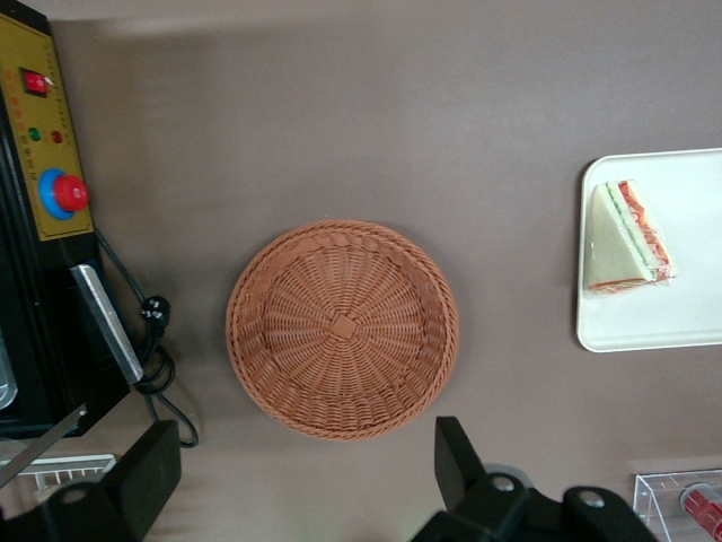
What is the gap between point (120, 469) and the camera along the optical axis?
111mm

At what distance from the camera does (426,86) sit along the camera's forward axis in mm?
539

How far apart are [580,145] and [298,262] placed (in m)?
0.39

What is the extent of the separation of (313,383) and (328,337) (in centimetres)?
7.2

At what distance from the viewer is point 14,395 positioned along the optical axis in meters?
0.47

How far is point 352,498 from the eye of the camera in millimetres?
666

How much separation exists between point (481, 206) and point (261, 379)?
0.37 metres

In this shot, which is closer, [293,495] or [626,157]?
[626,157]

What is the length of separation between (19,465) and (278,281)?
0.32 metres

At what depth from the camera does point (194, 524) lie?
675 millimetres

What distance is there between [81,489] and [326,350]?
502 millimetres

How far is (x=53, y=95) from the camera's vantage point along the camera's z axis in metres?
0.51

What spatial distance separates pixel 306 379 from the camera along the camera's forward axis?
60.9 cm

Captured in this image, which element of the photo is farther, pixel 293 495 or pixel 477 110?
pixel 293 495

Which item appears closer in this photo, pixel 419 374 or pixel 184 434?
pixel 419 374

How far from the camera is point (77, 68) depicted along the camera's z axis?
534 mm

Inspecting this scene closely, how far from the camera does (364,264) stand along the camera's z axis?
572 mm

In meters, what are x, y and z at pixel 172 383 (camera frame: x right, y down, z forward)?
(-0.275, 0.152, 0.622)

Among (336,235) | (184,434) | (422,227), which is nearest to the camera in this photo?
(336,235)

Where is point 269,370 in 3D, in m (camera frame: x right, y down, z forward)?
(-0.129, 0.127, 0.593)

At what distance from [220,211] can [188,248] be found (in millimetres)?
67

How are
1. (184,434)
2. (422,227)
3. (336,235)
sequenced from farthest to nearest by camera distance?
(184,434), (422,227), (336,235)

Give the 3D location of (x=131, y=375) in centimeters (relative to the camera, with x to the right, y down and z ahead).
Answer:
(-27.7, 11.7, 51.7)
